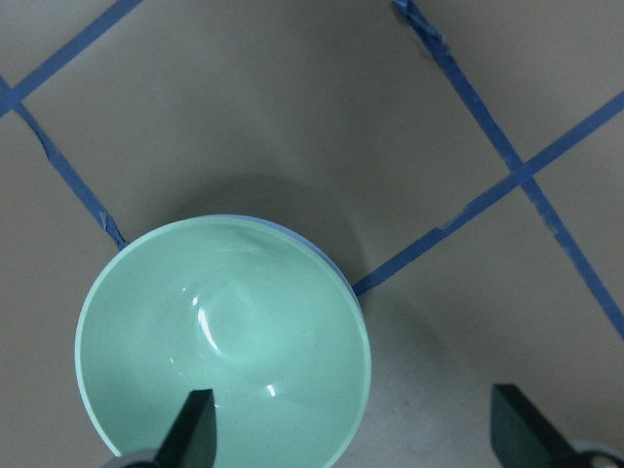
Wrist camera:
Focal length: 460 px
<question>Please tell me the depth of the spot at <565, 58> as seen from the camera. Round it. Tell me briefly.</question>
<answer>The spot at <565, 58> is at a depth of 12 inches.</answer>
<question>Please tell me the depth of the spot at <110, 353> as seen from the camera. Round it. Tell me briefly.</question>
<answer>The spot at <110, 353> is at a depth of 11 inches.</answer>
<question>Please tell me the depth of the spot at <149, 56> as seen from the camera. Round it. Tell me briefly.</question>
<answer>The spot at <149, 56> is at a depth of 12 inches.</answer>
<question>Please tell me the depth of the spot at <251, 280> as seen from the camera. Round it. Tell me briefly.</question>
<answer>The spot at <251, 280> is at a depth of 12 inches.</answer>
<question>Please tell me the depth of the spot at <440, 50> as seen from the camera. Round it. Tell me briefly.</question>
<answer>The spot at <440, 50> is at a depth of 12 inches.</answer>
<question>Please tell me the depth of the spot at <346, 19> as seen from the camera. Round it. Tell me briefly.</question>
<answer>The spot at <346, 19> is at a depth of 12 inches.</answer>
